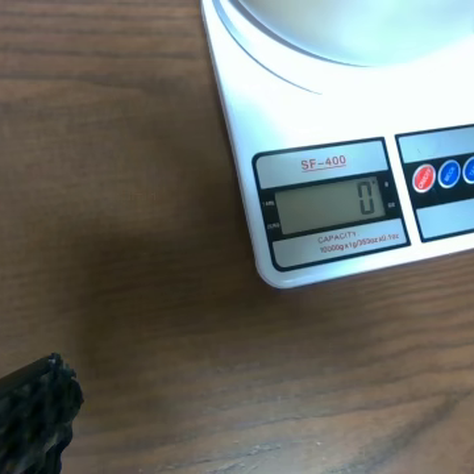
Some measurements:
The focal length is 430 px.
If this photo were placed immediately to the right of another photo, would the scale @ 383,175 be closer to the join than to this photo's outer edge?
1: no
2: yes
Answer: 1
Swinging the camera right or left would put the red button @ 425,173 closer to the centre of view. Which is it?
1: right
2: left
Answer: 1
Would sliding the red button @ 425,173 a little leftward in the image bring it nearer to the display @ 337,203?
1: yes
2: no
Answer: 1
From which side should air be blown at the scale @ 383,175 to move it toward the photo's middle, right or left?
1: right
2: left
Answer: 1
